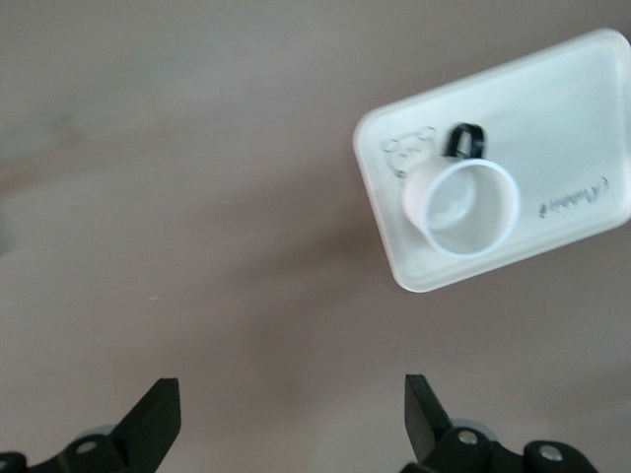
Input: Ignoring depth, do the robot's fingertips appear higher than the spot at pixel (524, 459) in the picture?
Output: yes
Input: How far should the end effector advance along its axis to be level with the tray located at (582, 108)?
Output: about 27.3 centimeters
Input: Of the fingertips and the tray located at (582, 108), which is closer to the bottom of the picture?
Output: the fingertips
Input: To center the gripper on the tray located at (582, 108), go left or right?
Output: right
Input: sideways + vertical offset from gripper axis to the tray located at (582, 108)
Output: 30.2 centimeters to the right / 18.5 centimeters up
